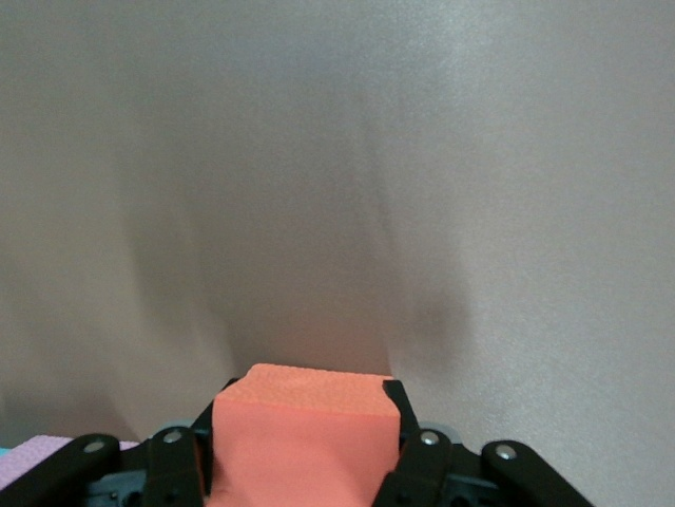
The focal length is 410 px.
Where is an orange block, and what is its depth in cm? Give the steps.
Pixel: (306, 437)
Edges: (213, 435), (398, 435)
Span in pixels = 398 - 213 = 185 px
Actual span ≈ 5.5 cm
Depth = focal length · actual span / span in pixels = 410 · 5.5 / 185 = 12.2 cm
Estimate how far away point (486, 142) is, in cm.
16.0
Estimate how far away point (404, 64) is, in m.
0.16
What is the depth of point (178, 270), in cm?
18.5
